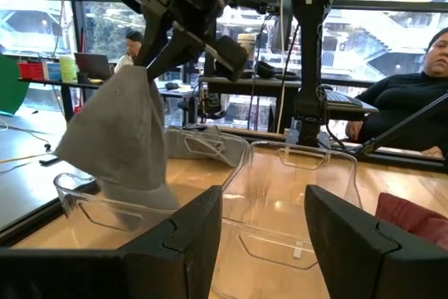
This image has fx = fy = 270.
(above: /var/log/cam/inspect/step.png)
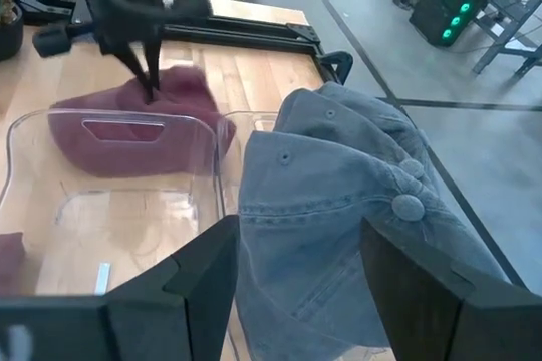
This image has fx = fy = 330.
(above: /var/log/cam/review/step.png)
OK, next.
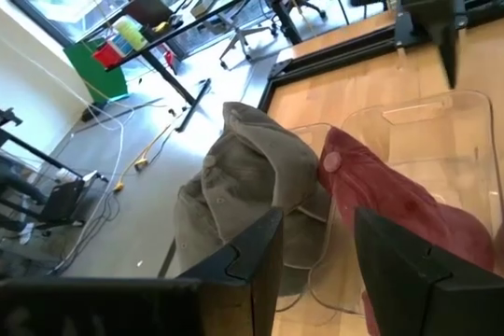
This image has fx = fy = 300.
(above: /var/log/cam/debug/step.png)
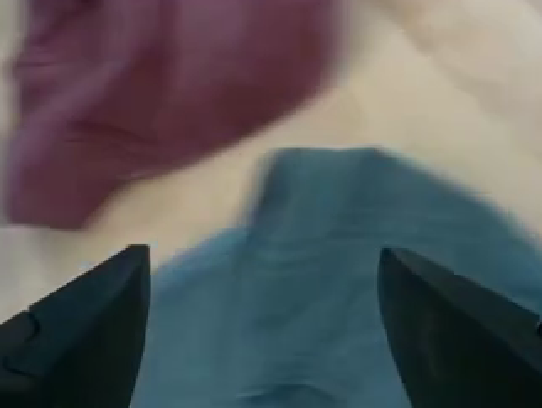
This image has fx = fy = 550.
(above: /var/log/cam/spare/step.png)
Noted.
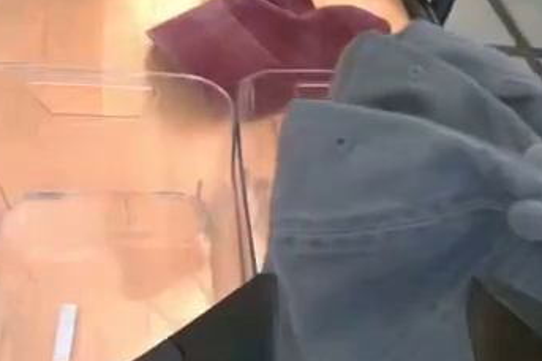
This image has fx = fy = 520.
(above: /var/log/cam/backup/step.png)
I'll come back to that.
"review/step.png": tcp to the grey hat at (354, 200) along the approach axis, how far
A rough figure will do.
0.07 m.
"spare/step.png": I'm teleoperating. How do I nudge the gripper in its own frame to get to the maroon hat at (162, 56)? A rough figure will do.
Left 0.04 m, up 0.02 m and forward 0.15 m.
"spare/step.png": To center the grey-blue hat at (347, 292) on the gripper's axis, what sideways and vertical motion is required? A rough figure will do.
Right 0.04 m and down 0.07 m.
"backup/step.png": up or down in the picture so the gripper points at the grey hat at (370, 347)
Down.
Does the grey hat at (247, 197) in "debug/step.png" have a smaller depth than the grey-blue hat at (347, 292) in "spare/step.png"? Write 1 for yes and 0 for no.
0
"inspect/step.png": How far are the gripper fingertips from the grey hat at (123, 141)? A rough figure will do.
0.19 m.
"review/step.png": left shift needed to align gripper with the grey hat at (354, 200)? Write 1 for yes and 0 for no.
0
